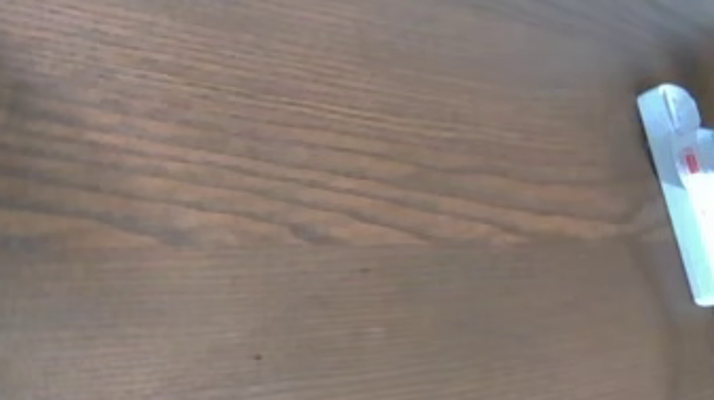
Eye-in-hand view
The surface at (x=297, y=242) — depth? Answer in metres. Roughly is fine. Just the number.
0.40
The strip at (x=693, y=193) — depth? Answer in metres. Roughly is fine. Just the number.
0.64
The surface at (x=200, y=252) — depth? Answer in metres. Roughly is fine. Just the number.
0.36
The surface at (x=613, y=1) — depth? Answer in metres. Roughly is fine. Just the number.
0.72
